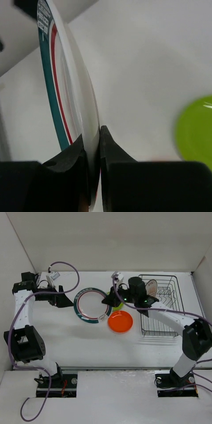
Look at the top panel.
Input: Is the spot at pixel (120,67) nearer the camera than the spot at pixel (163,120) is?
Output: No
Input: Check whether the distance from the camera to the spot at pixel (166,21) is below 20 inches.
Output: Yes
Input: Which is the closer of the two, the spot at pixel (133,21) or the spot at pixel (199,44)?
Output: The spot at pixel (199,44)
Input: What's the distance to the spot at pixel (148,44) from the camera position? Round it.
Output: Approximately 17 inches
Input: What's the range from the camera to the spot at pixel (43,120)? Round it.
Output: Approximately 18 inches
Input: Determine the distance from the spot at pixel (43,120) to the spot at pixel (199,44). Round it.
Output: Approximately 16 inches
